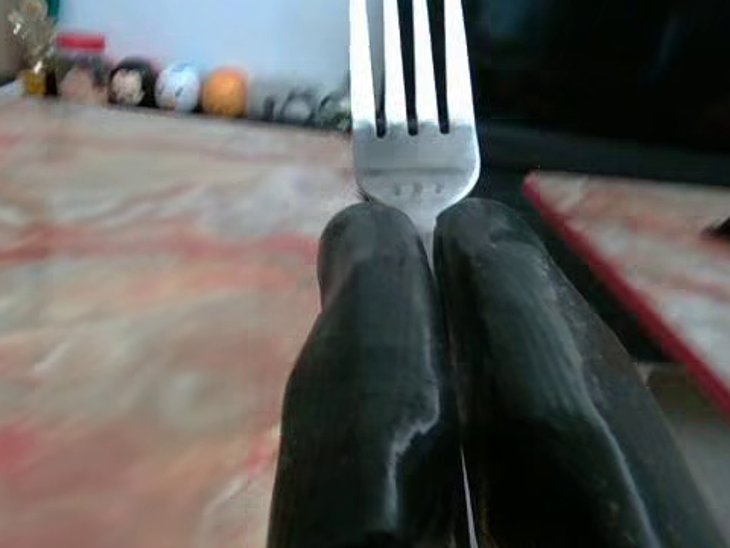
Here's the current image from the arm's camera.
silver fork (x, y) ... (x=417, y=160)
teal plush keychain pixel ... not found
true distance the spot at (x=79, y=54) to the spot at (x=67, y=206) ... 90.7 cm
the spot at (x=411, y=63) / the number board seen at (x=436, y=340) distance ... not found
